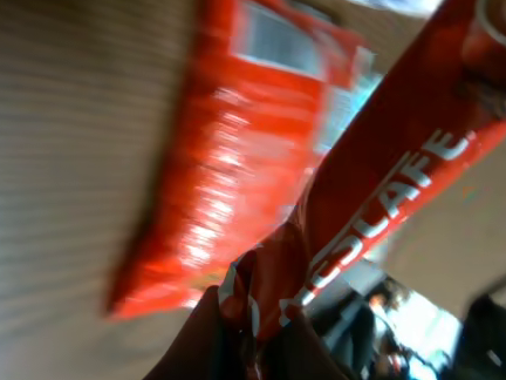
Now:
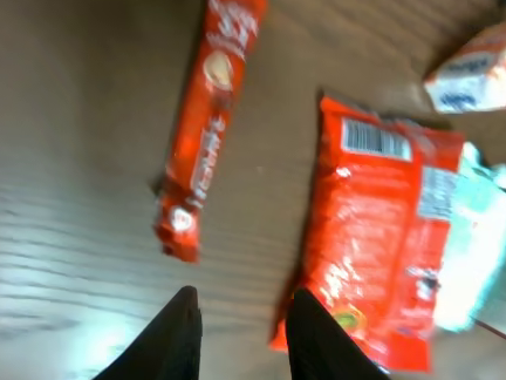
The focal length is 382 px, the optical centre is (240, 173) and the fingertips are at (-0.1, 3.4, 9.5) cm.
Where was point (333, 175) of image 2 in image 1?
[216, 97]
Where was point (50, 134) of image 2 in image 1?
out of view
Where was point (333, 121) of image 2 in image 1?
[227, 2]
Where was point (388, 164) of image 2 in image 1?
[293, 83]
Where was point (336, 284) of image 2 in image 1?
[201, 250]
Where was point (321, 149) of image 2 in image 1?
[201, 49]
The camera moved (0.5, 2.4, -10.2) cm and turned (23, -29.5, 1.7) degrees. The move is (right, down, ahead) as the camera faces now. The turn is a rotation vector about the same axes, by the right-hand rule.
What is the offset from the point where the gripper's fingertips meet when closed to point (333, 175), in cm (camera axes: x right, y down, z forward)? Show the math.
Same point in image 1: (216, 97)
Lens distortion: small
Without the rotation = (216, 97) rotated by (-23, 29.5, -1.7) degrees = (429, 254)
Shift in x = 429 - 333 = 96 px
Pixels from centre = 429 - 240 = 189 px
Depth = (focal length * move right - pixels from centre * move ahead) / shift = (382 * 0.5 - 189 * (-10.2)) / 96 = (191 - (-1927.8)) / 96 = 2118.8 / 96 = 22.1 cm
Right of the camera = (x - centre x) * depth / focal length = (333 - 240) * 22.1 / 382 = 5.4 cm
Down from the camera = (y - centre y) * depth / focal length = (175 - 173) * 22.1 / 382 = 0.1 cm
Offset = (right, down, depth) - fingertips = (5.4, 0.1, 22.1) - (-0.1, 3.4, 9.5) = (5.5, -3.3, 12.6) cm
If I closed now, would that point be between the fingertips? no
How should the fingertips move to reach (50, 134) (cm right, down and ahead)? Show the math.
Same point in image 1: out of view, so can't triangulate
Estimated depth ~ 18.7 cm
Right of the camera = (x - centre x) * depth / focal length = (50 - 240) * 18.7 / 382 = -9.3 cm
Down from the camera = (y - centre y) * depth / focal length = (134 - 173) * 18.7 / 382 = -1.9 cm
Offset = (right, down, depth) - fingertips = (-9.3, -1.9, 18.7) - (-0.1, 3.4, 9.5) = (-9.2, -5.3, 9.2) cm
If I closed now, would that point be between the fingertips? no
